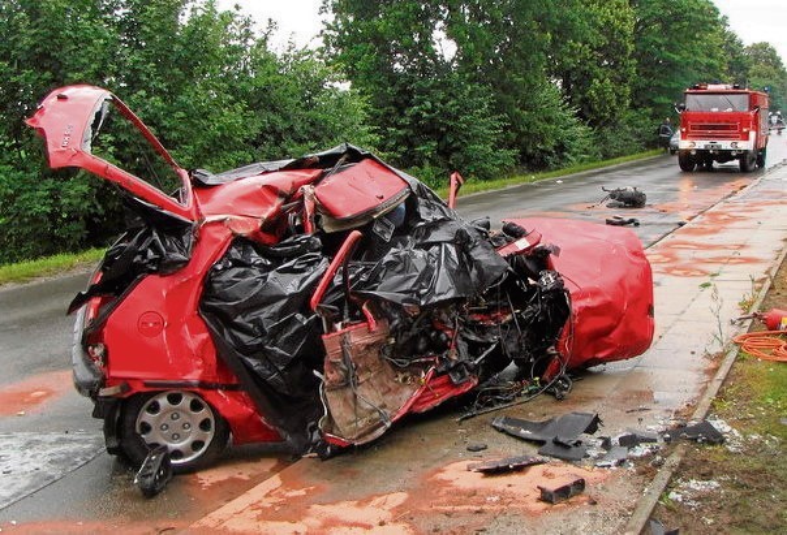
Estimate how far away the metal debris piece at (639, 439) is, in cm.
525.8
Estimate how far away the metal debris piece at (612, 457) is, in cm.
507.4
